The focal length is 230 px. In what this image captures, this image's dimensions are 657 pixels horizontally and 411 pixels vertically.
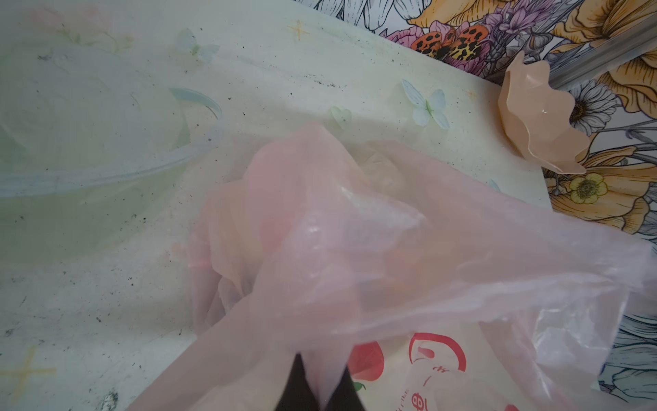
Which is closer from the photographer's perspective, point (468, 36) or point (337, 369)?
point (337, 369)

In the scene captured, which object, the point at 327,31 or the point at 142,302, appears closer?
the point at 142,302

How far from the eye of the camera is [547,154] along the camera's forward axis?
0.494 meters

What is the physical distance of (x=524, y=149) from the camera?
43.3 cm

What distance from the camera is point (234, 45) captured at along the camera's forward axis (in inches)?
11.58

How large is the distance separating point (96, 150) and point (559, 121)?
2.669ft

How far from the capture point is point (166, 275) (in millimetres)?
212

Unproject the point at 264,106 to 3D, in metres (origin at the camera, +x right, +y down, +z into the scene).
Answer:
(-0.070, -0.107, 0.290)

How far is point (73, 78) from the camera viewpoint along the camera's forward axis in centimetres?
22.0

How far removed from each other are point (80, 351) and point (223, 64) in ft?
0.960

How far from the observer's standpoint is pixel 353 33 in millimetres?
385

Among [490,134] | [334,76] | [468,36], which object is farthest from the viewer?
[490,134]

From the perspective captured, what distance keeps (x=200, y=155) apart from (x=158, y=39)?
5.33 inches

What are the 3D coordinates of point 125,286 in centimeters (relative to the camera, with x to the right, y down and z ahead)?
(-16.8, 7.2, 19.9)

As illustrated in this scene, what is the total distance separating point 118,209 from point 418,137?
405mm

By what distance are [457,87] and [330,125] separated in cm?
32.4

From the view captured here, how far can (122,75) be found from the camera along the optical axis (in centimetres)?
23.7

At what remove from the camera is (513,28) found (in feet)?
1.404

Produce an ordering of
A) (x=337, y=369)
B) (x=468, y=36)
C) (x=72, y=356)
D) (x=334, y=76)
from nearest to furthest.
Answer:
1. (x=337, y=369)
2. (x=72, y=356)
3. (x=334, y=76)
4. (x=468, y=36)

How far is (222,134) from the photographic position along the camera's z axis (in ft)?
0.860

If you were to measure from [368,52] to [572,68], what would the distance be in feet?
1.621

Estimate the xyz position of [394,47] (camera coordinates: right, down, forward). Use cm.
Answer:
(13.5, -25.6, 41.8)

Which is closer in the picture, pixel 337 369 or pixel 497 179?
pixel 337 369
